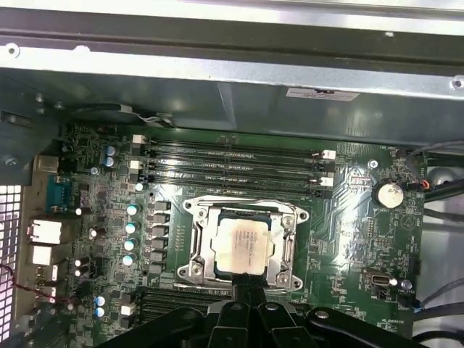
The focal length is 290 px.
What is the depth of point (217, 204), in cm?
24.0
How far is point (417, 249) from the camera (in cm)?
23.4
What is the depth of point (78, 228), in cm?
24.2
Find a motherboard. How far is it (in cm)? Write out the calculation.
Position in the image: (328, 210)
Opposite edges: (69, 235), (419, 243)
Span in pixels = √((419 - 69)² + (243 - 235)²) = 350 px
True span ≈ 28.9 cm
Distance = focal length × true span / span in pixels = 290 × 28.9 / 350 = 23.9 cm
